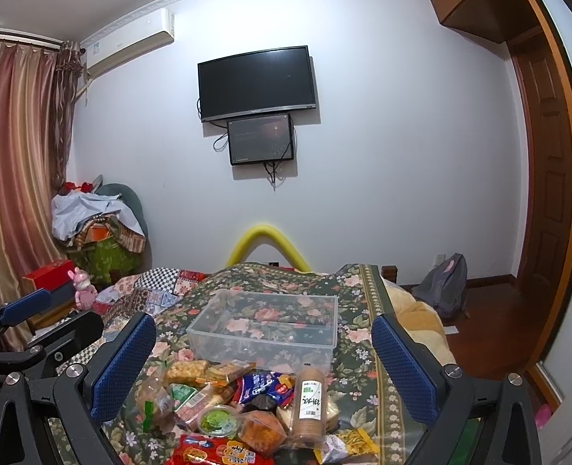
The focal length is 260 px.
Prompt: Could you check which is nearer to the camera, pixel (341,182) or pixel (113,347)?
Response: pixel (113,347)

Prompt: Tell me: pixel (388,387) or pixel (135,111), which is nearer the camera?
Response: pixel (388,387)

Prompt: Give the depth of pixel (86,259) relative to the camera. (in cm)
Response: 133 centimeters

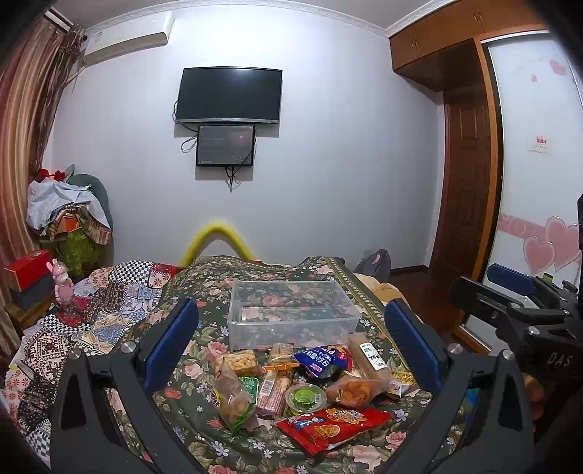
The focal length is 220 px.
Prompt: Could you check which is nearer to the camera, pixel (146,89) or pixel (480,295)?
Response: pixel (480,295)

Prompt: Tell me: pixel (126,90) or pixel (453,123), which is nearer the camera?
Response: pixel (126,90)

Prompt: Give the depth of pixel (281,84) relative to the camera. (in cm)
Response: 132 centimeters

